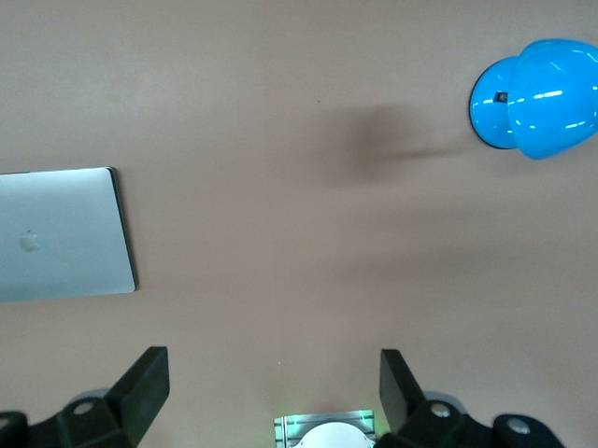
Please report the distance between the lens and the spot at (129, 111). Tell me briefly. About 549 mm.
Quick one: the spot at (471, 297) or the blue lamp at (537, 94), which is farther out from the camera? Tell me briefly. The spot at (471, 297) is farther.
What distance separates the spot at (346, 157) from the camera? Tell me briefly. Close to 584 mm.
